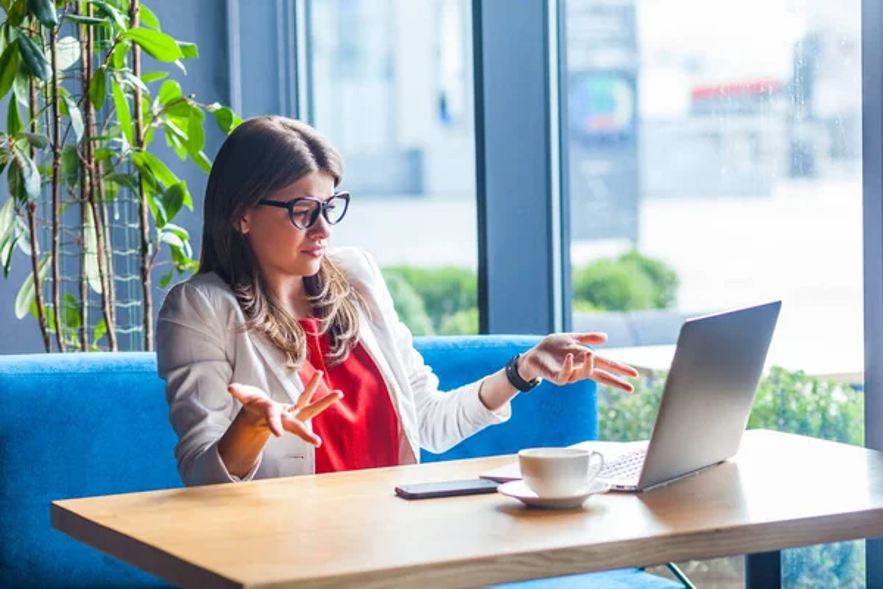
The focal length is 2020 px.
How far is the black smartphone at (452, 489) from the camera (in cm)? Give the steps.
Edge pixels: (395, 493), (498, 485)
Real span across the view: about 14.3 cm
Apparent span = sqrt((498 - 395)^2 + (493 - 485)^2) = 103 px
Depth = focal length * real span / apparent span = 2020 * 14.3 / 103 = 280.4 cm
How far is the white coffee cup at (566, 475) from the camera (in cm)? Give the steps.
Edge pixels: (519, 463), (603, 463)
Real span across the view: about 11.2 cm
Apparent span = 603 - 519 = 84 px
Depth = focal length * real span / apparent span = 2020 * 11.2 / 84 = 269.3 cm
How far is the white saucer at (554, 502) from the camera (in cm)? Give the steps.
Edge pixels: (497, 489), (609, 490)
Real span across the view: about 14.9 cm
Apparent span = sqrt((609 - 497)^2 + (490 - 489)^2) = 112 px
Depth = focal length * real span / apparent span = 2020 * 14.9 / 112 = 268.7 cm
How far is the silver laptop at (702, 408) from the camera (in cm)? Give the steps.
Edge pixels: (779, 301), (614, 490)
Real span across the view: about 35.0 cm
Apparent span = sqrt((779 - 614)^2 + (490 - 301)^2) = 251 px
Depth = focal length * real span / apparent span = 2020 * 35.0 / 251 = 281.7 cm
